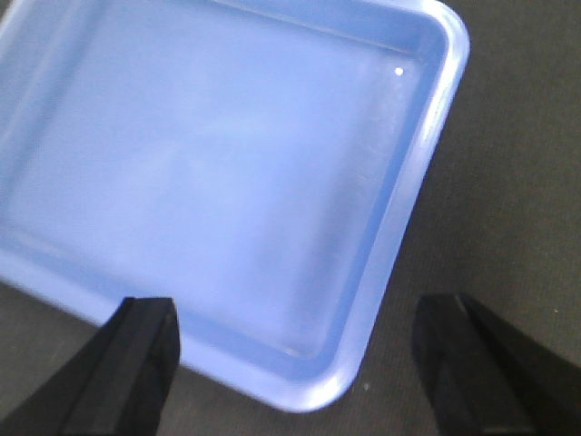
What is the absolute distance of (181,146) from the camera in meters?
0.324

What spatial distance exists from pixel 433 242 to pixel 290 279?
0.093 meters

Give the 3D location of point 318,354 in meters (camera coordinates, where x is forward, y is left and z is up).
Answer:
(0.273, -0.018, -0.092)

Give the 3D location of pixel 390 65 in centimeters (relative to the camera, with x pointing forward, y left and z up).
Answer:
(31.3, -7.1, 9.6)

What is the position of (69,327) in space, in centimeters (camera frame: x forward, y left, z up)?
(30.5, 14.9, -8.4)

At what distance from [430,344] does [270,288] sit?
0.200 meters

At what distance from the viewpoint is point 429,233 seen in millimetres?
284

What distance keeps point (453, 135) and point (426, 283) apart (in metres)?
0.099

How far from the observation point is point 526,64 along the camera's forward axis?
29.9 cm

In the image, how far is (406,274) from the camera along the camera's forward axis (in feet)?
0.922

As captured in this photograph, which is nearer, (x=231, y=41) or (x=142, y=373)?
(x=142, y=373)

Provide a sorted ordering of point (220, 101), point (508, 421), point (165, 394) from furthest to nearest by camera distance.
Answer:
point (220, 101) > point (165, 394) > point (508, 421)

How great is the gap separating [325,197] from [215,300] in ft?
0.325

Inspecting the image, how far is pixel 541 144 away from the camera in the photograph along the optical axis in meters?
0.284

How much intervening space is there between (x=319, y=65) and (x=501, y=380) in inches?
10.86

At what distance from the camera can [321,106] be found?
0.312 meters

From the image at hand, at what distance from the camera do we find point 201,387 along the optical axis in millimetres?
283

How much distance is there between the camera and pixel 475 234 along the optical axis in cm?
27.9

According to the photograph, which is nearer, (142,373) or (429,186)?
(142,373)

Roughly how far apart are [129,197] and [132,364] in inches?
10.16

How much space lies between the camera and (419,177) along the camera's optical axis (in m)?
0.260

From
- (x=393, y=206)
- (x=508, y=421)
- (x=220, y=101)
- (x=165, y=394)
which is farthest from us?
(x=220, y=101)

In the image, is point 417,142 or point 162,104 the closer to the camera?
point 417,142
